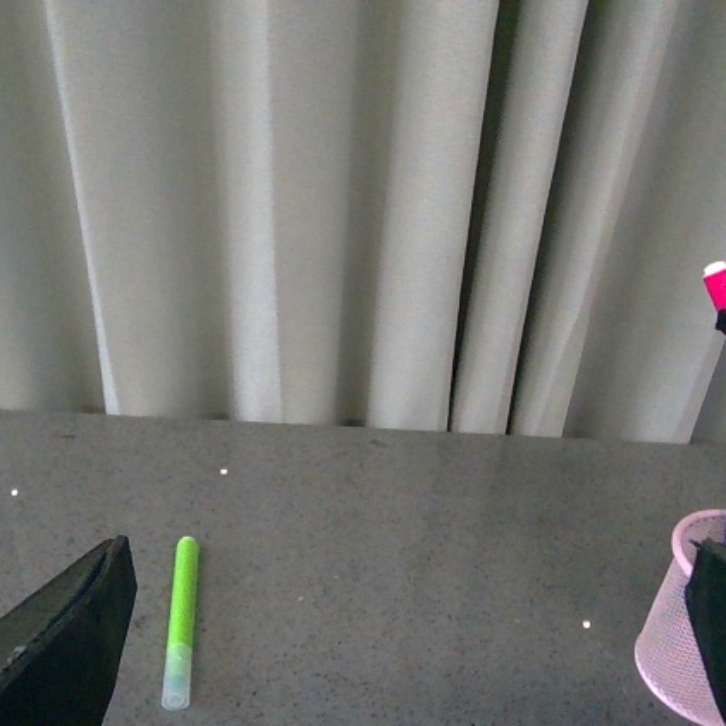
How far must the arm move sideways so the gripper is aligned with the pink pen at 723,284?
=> 18 centimetres to the right
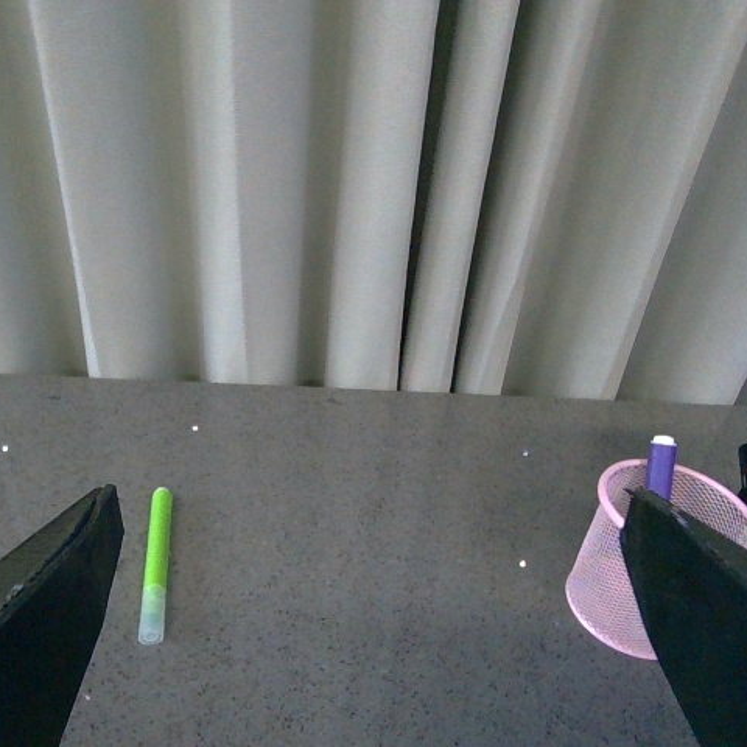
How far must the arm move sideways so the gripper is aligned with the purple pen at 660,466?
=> 22 centimetres to the right
